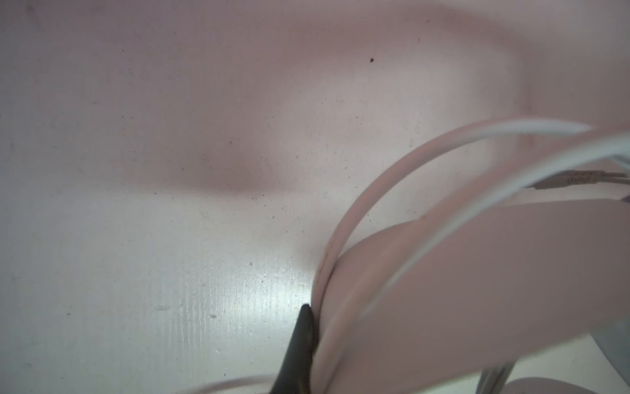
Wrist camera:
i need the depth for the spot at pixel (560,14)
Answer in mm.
173 millimeters
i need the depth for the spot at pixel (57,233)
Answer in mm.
115 millimeters
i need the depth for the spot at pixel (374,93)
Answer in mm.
145 millimeters
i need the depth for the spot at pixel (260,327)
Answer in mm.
156 millimeters
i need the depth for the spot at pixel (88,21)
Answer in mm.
103 millimeters
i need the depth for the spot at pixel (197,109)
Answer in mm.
121 millimeters
